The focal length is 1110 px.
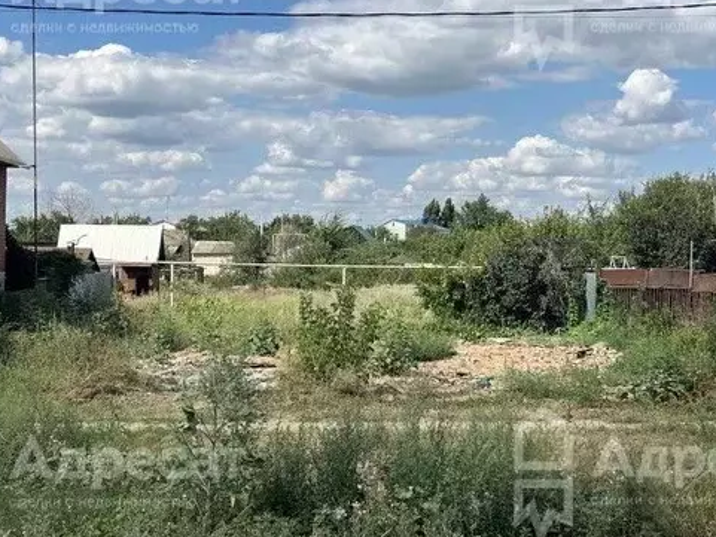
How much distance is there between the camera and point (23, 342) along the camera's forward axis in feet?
48.2

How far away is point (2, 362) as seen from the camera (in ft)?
45.4

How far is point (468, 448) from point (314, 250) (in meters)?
37.2

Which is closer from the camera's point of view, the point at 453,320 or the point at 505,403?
the point at 505,403

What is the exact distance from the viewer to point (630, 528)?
6384 mm

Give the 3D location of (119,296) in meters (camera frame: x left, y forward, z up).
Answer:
(5.60, 26.43, -0.66)

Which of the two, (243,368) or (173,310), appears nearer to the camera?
(243,368)

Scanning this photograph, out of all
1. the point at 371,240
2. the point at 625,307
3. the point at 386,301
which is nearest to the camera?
the point at 625,307

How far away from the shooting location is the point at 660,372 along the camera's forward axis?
13.1 meters

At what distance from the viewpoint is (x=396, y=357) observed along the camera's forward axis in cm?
1510

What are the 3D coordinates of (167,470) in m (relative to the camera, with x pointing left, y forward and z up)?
(1.08, 6.38, -1.15)

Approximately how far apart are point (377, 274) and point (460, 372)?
2064 cm

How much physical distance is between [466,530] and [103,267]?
26095 mm

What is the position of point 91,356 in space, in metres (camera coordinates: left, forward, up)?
(3.38, 14.29, -1.11)

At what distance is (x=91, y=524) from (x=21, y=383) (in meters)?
6.96

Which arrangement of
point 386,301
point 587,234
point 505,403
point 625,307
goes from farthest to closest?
1. point 587,234
2. point 386,301
3. point 625,307
4. point 505,403

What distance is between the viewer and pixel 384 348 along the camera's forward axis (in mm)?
15072

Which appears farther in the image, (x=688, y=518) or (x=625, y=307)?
(x=625, y=307)

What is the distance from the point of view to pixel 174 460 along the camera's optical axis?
6.43 m

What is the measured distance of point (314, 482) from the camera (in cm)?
646

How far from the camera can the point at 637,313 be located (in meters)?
20.2

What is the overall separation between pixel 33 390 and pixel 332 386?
3.44 m

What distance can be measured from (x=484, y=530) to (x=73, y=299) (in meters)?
15.5
